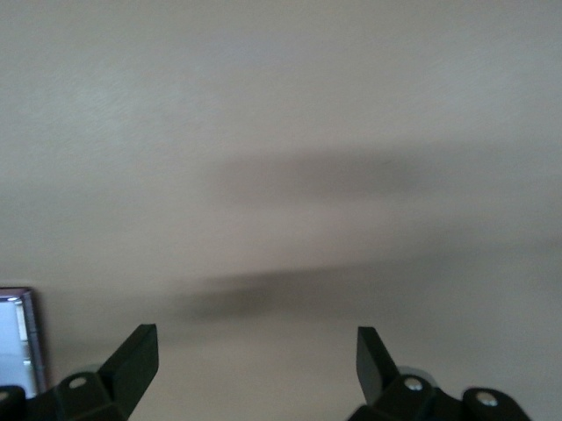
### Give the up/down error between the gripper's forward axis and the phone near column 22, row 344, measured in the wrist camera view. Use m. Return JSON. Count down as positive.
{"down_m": 0.029}

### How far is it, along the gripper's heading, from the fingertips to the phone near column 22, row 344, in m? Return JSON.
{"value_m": 0.046}

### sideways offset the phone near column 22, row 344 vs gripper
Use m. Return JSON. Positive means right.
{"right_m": -0.152}

